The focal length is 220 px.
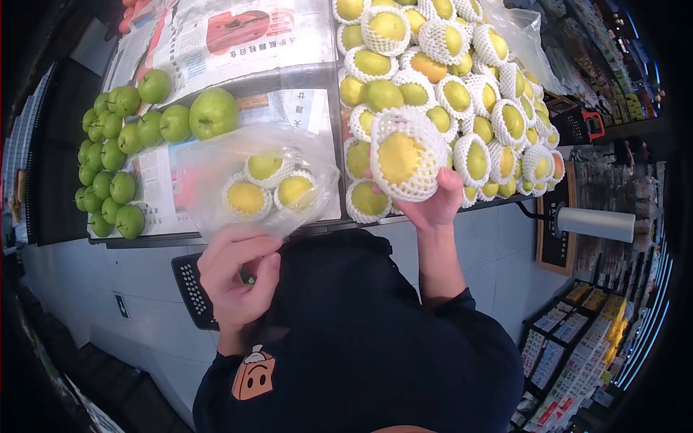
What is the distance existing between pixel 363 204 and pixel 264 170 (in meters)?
0.18

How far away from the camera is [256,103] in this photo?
0.40m

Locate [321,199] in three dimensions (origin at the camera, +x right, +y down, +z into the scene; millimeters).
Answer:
(-26, -7, 320)

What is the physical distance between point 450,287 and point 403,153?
24.8 centimetres

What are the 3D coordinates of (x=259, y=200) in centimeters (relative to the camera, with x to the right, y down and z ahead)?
(-14.1, -0.6, 37.4)

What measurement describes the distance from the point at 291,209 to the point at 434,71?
357mm

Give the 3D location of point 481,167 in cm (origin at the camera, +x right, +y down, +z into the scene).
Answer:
(27.7, -7.0, 37.0)

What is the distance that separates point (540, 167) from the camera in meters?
0.37

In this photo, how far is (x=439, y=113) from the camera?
1.227ft

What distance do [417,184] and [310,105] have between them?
279 millimetres

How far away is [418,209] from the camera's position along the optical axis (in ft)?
0.92

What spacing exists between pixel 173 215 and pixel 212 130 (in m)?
0.22

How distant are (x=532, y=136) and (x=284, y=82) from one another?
0.58 m

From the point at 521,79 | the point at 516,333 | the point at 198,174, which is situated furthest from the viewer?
the point at 516,333

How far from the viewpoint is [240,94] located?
14.80 inches

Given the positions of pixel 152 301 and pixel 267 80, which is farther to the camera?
pixel 152 301

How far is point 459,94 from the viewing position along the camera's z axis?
34.0 cm

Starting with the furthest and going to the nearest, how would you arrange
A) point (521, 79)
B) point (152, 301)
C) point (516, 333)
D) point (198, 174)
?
point (516, 333) > point (152, 301) > point (521, 79) > point (198, 174)

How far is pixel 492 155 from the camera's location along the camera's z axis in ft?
1.22

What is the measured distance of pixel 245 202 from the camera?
0.36 metres

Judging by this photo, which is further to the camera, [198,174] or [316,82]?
[316,82]

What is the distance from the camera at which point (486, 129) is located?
0.36 m
